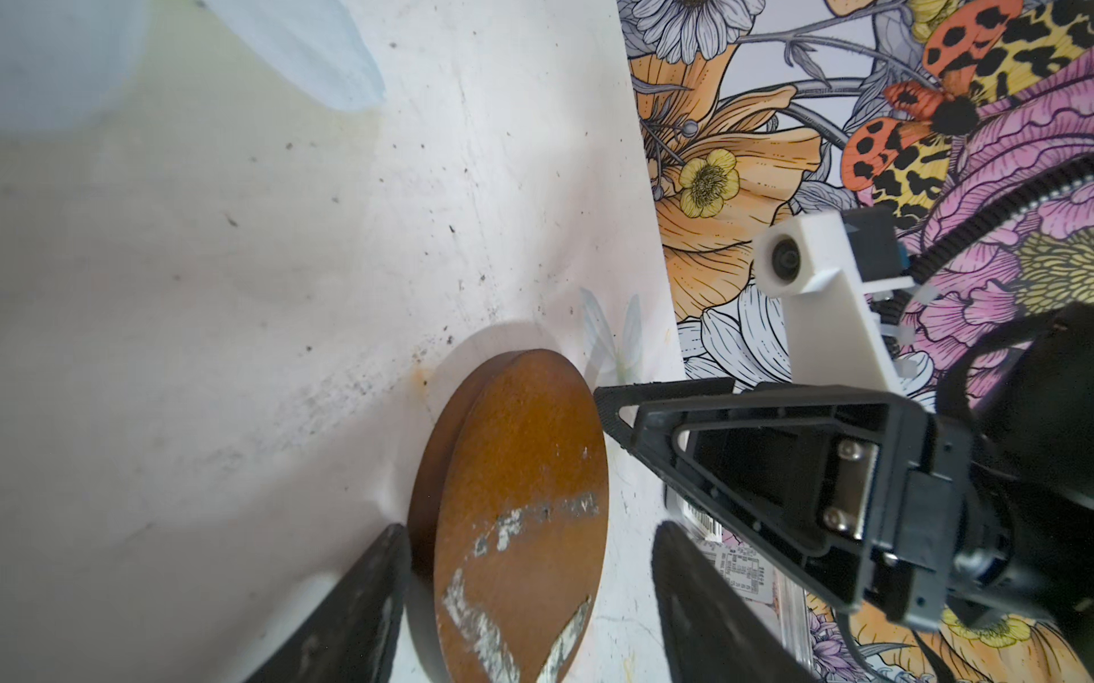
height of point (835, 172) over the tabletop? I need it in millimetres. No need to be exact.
142 mm
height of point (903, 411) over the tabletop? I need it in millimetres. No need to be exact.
117 mm
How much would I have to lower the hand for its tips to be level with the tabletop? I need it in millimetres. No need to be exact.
30 mm
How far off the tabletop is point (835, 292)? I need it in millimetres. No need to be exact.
108 mm
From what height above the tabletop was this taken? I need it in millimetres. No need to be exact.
87 mm
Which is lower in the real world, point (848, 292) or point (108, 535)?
Point (108, 535)
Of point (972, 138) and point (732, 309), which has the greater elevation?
Point (972, 138)
